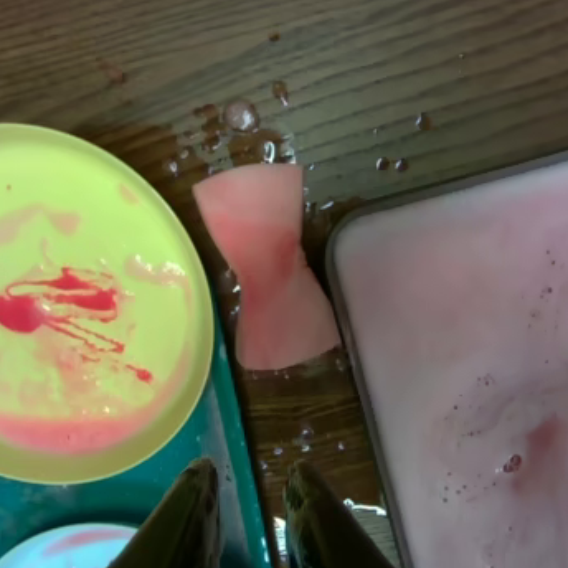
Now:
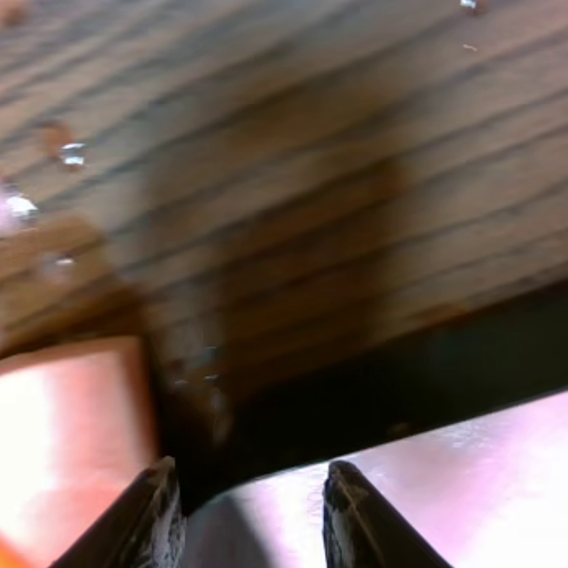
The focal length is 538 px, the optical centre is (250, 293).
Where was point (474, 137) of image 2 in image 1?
[462, 107]
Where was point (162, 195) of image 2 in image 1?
[322, 118]
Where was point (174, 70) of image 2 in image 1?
[337, 65]
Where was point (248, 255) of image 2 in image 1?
[357, 150]
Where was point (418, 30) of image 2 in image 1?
[440, 60]
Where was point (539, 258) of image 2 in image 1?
[491, 165]
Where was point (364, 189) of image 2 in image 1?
[413, 124]
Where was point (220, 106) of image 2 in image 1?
[354, 82]
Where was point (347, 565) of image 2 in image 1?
on the gripper
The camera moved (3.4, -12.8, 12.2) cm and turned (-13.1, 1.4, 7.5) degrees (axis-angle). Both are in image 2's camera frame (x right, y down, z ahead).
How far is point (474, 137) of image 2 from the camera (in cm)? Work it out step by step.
In image 1: (462, 107)
Lens distortion: small
Without the rotation = (462, 107) rotated by (13.1, -1.4, -7.5) degrees = (434, -72)
Shift in y = -72 - 137 = -209 px
Pixels from centre = -72 - 293 = -365 px
Depth = (focal length × move down - pixels from centre × move ahead) / shift = (538 × (-12.8) - (-365) × 12.2) / (-209) = (-6886.4 - (-4453)) / (-209) = -2433.4 / (-209) = 11.6 cm
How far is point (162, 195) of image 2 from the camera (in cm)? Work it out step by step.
In image 1: (322, 118)
Lens distortion: small
Without the rotation = (322, 118) rotated by (13.1, -1.4, -7.5) degrees = (281, -39)
Shift in y = -39 - 195 = -234 px
Pixels from centre = -39 - 293 = -332 px
Depth = (focal length × move down - pixels from centre × move ahead) / shift = (538 × (-12.8) - (-332) × 12.2) / (-234) = (-6886.4 - (-4050.4)) / (-234) = -2836 / (-234) = 12.1 cm
